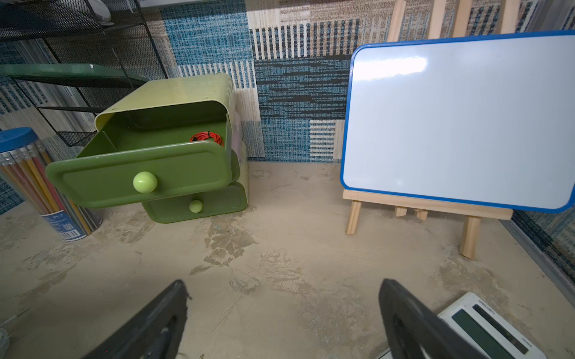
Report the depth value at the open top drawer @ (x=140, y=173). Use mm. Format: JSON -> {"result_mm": 243}
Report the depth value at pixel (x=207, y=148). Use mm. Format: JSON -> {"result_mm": 256}
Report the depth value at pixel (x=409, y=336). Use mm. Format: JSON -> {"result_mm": 79}
